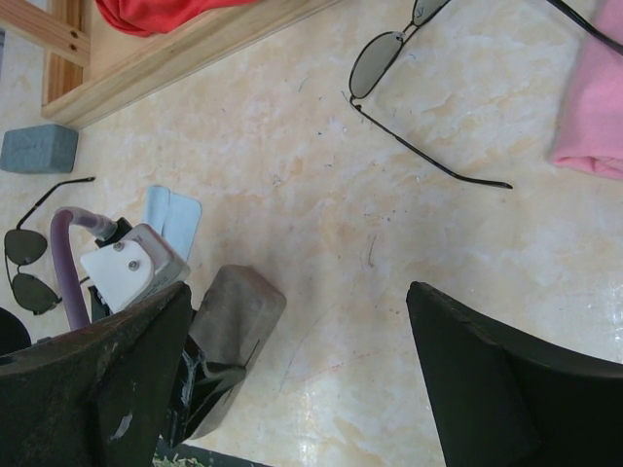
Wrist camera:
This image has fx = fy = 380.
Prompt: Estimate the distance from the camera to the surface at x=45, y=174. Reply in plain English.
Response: 606 millimeters from the camera.

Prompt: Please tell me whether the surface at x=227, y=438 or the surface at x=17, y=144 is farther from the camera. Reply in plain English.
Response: The surface at x=17, y=144 is deeper.

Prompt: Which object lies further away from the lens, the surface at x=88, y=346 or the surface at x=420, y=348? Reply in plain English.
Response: The surface at x=420, y=348, it's more distant.

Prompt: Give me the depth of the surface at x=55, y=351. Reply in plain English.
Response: Looks like 79 millimeters.

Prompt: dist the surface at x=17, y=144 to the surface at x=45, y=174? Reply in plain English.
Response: It's about 58 millimeters.

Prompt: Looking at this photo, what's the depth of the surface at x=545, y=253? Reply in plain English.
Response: That's 258 millimeters.

